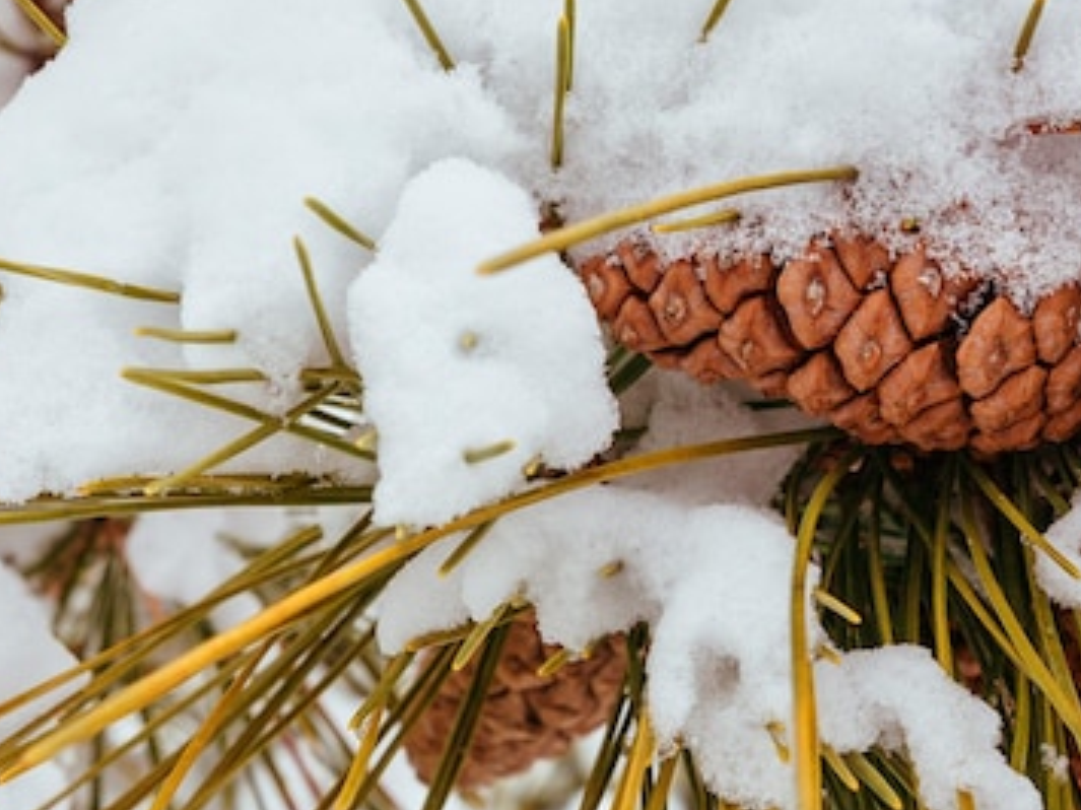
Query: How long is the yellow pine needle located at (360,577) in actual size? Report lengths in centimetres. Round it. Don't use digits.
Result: Eight centimetres.
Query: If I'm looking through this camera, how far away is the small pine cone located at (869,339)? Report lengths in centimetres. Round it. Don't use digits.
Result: Twenty-five centimetres.
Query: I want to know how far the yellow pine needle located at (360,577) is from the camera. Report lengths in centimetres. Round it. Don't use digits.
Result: Twenty-four centimetres.
